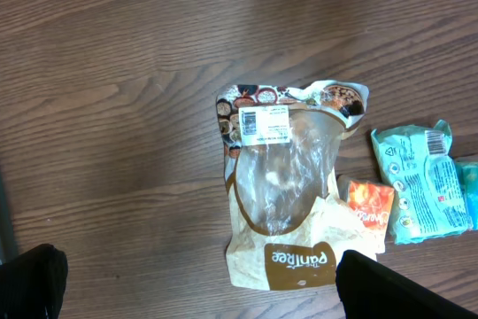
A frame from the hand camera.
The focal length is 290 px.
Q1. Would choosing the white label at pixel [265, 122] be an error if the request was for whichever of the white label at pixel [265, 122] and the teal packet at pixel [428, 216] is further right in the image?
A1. yes

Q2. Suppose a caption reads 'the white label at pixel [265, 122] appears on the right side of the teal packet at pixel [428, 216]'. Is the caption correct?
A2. no

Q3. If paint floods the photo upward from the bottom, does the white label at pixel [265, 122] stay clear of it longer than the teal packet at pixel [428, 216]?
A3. yes

